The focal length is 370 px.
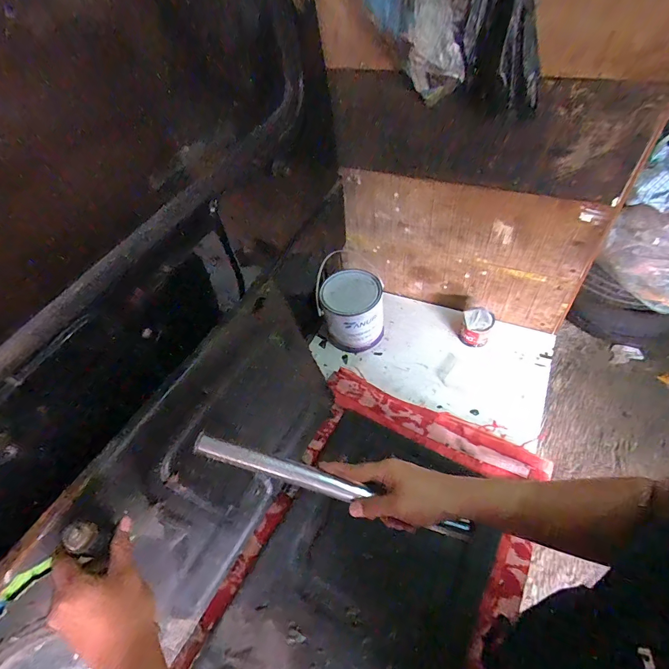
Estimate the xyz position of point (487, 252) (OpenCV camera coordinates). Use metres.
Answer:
(0.327, -0.176, 0.803)

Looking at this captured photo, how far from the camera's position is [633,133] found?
0.554 metres

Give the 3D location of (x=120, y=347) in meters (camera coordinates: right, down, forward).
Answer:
(-0.354, 0.022, 0.618)

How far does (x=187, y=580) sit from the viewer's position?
567 millimetres

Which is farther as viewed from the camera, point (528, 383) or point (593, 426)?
point (593, 426)

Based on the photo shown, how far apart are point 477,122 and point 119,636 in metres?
0.793

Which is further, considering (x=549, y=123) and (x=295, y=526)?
(x=295, y=526)

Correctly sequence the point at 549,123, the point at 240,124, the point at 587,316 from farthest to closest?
1. the point at 587,316
2. the point at 240,124
3. the point at 549,123

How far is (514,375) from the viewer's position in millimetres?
854

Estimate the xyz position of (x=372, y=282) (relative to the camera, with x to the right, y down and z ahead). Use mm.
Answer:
(89, -122, 885)

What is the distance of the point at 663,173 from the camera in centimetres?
114.7

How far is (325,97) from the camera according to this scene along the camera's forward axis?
70.3 cm

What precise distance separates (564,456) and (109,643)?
142.7cm

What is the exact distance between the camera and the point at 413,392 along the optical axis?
0.854 meters

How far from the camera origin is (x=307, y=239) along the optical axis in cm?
97.2

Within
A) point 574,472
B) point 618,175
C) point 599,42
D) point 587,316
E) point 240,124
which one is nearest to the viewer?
point 599,42

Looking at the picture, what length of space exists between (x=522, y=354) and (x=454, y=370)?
0.555ft

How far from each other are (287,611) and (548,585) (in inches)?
16.67

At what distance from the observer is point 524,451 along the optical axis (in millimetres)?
733

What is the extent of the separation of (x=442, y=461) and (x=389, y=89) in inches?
27.63

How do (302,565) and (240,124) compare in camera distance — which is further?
(240,124)

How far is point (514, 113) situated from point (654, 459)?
1290 mm

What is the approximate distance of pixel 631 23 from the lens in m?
0.427
